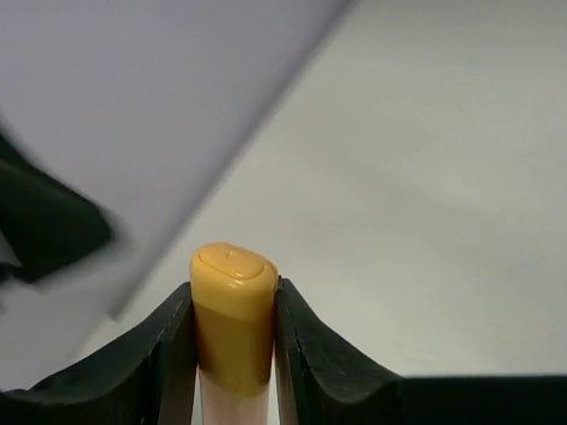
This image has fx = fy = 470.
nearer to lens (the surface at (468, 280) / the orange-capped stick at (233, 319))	the orange-capped stick at (233, 319)
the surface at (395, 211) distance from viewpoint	44 cm
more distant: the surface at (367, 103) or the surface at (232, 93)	the surface at (232, 93)
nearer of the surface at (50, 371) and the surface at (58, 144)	the surface at (58, 144)
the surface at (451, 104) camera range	47 cm
